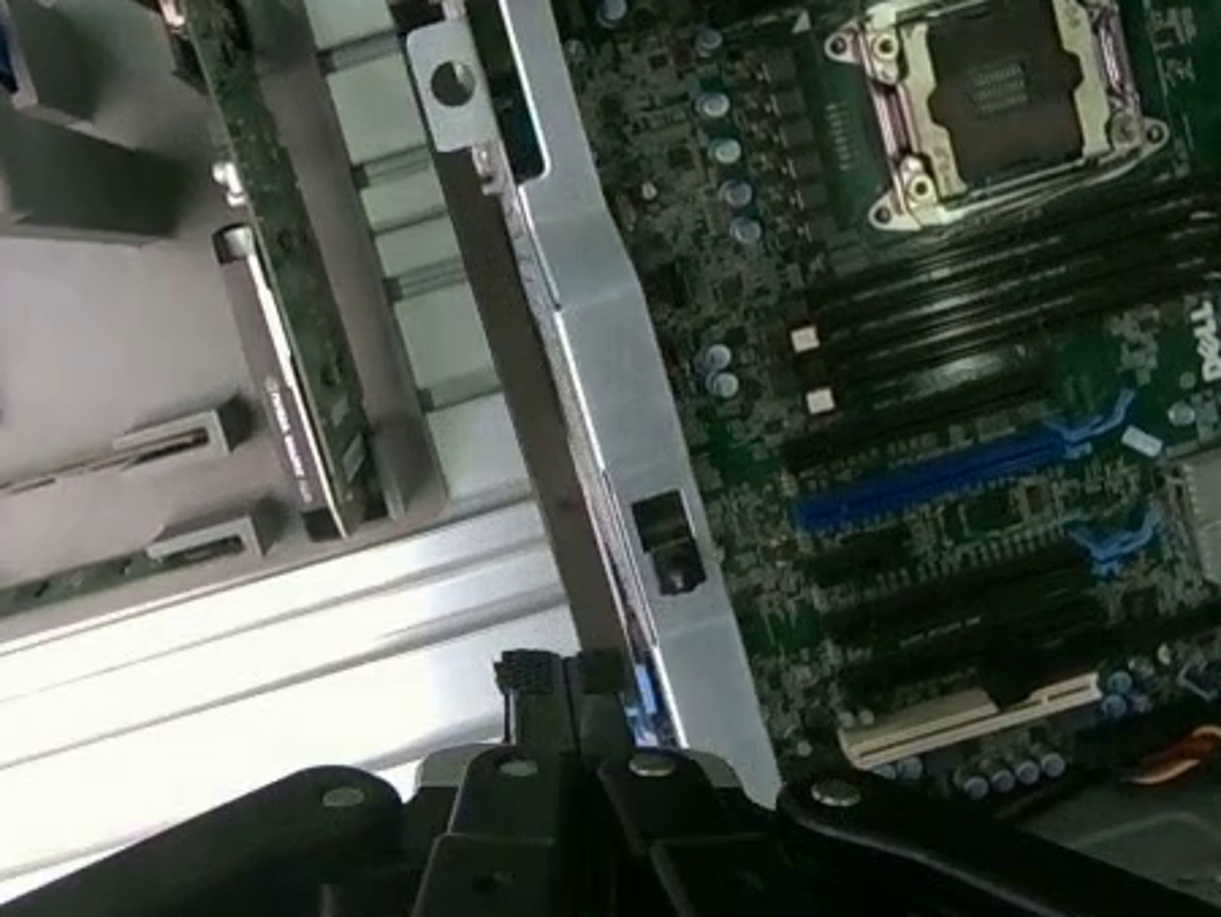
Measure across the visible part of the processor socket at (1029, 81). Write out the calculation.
Physical size ~ 8.3 cm
Edges: (878, 118), (1126, 58)
Apparent size = sqrt((1126 - 878)**2 + (118 - 58)**2) = 255 px
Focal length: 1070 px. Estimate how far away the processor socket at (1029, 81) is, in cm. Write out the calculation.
Distance from the camera = focal length * physical size / apparent size = 1070 * 8.3 / 255 = 34.8 cm
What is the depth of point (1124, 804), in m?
0.354
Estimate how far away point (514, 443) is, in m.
0.370
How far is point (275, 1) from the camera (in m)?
0.350
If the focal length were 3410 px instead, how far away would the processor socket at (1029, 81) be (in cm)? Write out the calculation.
Distance from the camera = focal length * physical size / apparent size = 3410 * 8.3 / 255 = 111.0 cm
